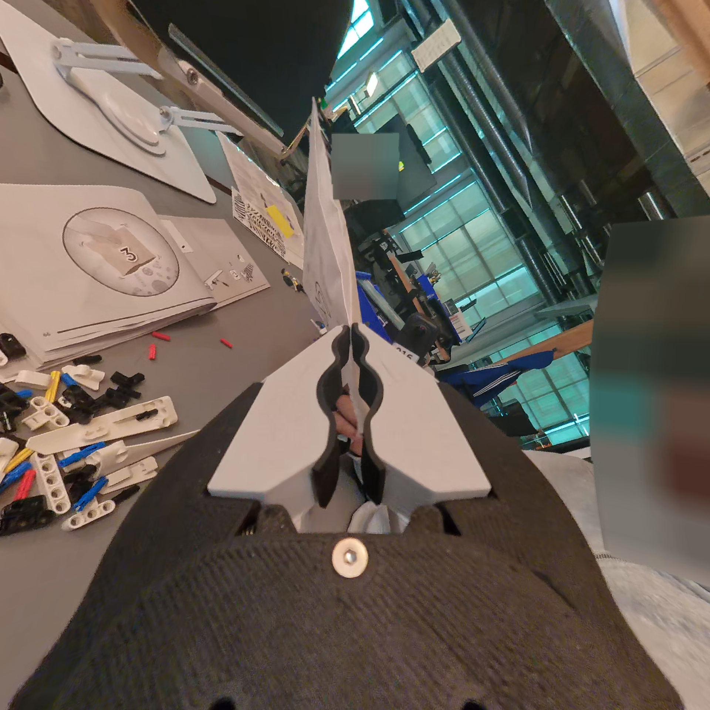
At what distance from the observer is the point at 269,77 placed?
1.169 ft

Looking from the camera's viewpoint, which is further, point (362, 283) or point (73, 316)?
point (362, 283)

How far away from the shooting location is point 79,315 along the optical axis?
0.223m

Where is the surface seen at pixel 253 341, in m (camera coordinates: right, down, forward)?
(-0.138, -0.018, 0.404)

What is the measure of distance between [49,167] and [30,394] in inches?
8.87

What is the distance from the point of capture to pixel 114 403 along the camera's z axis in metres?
0.219

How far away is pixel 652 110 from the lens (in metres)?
1.941

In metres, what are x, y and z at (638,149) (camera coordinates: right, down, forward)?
(2.080, -1.508, 2.183)

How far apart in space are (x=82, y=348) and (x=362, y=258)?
457.6 cm

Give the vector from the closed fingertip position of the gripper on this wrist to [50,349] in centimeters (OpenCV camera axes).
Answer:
(-20.6, 1.1, 4.9)

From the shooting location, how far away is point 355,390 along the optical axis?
0.155 meters

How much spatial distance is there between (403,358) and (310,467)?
54 millimetres

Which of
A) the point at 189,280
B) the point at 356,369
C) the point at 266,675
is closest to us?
the point at 266,675

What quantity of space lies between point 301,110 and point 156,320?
1.262 ft

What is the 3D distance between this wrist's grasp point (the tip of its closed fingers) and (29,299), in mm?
226

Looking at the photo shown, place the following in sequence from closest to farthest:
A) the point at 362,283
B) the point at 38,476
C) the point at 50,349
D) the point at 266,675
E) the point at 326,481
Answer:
the point at 266,675 < the point at 326,481 < the point at 38,476 < the point at 50,349 < the point at 362,283

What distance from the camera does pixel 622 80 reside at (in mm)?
2029

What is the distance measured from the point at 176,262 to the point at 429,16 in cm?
716.6

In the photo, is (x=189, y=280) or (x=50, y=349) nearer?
(x=50, y=349)

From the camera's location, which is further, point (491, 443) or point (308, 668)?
point (491, 443)

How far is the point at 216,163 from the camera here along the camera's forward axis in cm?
56.3

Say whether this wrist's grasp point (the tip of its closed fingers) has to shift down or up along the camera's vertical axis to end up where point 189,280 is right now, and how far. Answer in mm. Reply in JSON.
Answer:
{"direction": "up", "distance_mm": 63}

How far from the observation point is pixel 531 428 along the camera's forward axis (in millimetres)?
1980

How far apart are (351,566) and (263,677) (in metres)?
0.018

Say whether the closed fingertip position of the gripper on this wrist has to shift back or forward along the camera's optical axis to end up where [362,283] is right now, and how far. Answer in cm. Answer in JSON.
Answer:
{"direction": "forward", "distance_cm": 57.1}

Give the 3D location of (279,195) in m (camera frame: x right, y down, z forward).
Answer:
(-0.205, -0.430, 0.803)

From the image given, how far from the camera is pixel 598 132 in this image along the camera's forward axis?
324.1cm
